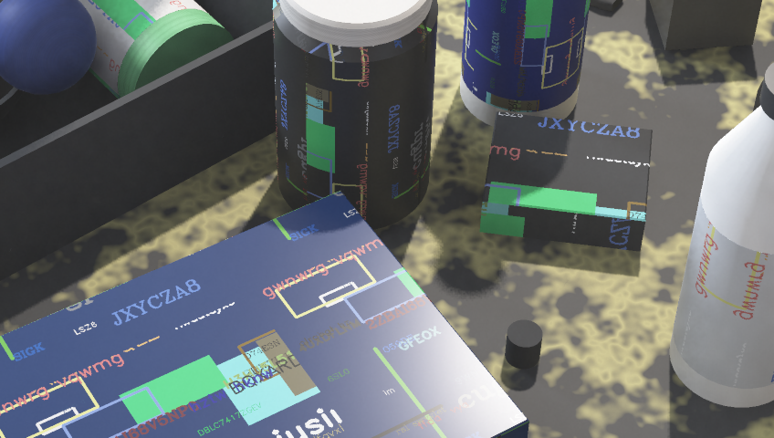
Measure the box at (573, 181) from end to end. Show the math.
Physical size: about 8.3 cm
Opposite edges: (486, 171), (647, 190)
Apparent size = sqrt((647 - 486)^2 + (190 - 171)^2) = 162 px
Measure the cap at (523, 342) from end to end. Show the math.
Physical size: about 2.4 cm
Opposite edges: (520, 368), (526, 320)
Apparent size = sqrt((526 - 520)^2 + (368 - 320)^2) = 48 px
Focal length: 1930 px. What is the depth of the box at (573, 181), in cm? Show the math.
Distance from the camera = focal length * physical size / apparent size = 1930 * 8.3 / 162 = 98.9 cm
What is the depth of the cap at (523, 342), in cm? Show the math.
Distance from the camera = focal length * physical size / apparent size = 1930 * 2.4 / 48 = 96.5 cm
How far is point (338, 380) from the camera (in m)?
0.854
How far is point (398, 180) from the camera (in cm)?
97.8
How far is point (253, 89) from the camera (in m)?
1.018
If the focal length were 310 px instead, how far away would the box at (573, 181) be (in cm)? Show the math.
Distance from the camera = focal length * physical size / apparent size = 310 * 8.3 / 162 = 15.9 cm
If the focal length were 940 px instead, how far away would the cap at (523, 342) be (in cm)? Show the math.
Distance from the camera = focal length * physical size / apparent size = 940 * 2.4 / 48 = 47.0 cm
